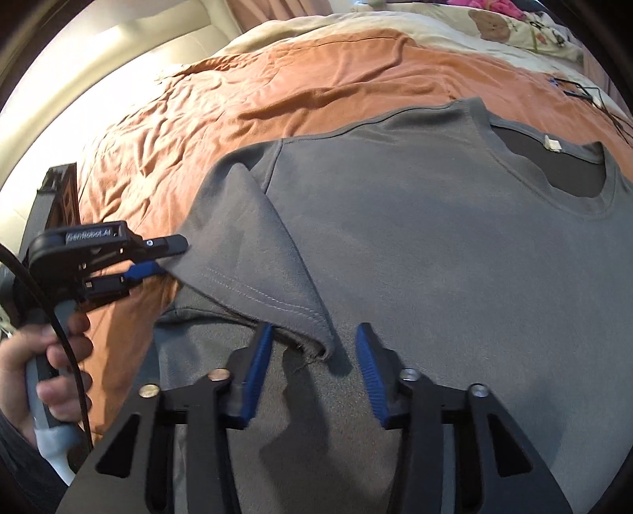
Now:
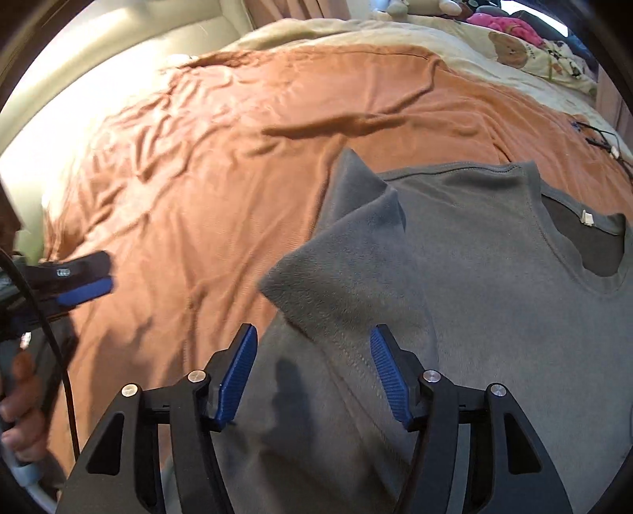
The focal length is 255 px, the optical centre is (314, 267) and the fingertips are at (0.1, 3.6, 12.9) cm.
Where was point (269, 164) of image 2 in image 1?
[245, 142]
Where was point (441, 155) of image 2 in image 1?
[390, 111]
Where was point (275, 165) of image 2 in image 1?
[249, 142]
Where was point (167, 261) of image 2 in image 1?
[160, 228]
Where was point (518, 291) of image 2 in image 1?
[469, 207]
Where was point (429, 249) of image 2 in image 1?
[365, 179]
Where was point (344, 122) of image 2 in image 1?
[305, 98]
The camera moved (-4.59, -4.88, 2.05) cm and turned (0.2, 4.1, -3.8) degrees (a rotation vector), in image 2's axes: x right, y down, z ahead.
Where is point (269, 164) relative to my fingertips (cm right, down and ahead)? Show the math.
Match in image 1: (245, 142)
Lens distortion: too large to triangulate
Estimated depth: about 24.3 cm
Right of the camera: about -4.6 cm
Down from the camera: about -10.6 cm
From the fingertips = (right, down, depth) - fingertips = (-4.6, -10.6, 24.3) - (0.1, 3.6, 12.9) = (-4.7, -14.2, 11.4) cm
Between the fingers? no
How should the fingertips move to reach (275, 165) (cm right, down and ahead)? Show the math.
Match in image 1: (249, 142)
Lens distortion: too large to triangulate
Estimated depth: about 23.8 cm
Right of the camera: about -3.8 cm
Down from the camera: about -10.2 cm
From the fingertips = (right, down, depth) - fingertips = (-3.8, -10.2, 23.8) - (0.1, 3.6, 12.9) = (-3.9, -13.8, 10.9) cm
Between the fingers? no
